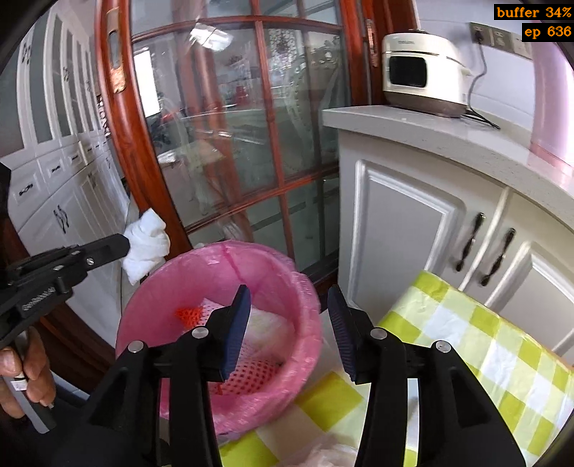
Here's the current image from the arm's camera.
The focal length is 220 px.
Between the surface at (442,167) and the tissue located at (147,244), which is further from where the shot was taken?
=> surface at (442,167)
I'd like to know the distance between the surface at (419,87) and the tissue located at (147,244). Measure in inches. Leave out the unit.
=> 23.2
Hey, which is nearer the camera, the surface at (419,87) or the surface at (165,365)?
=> surface at (165,365)
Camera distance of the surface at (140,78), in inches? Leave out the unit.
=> 11.2
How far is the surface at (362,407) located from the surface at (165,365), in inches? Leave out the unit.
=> 8.4
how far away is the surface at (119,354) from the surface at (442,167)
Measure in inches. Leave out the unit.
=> 20.4
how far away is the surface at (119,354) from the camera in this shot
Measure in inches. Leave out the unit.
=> 6.5
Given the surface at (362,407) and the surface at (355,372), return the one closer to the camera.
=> surface at (355,372)
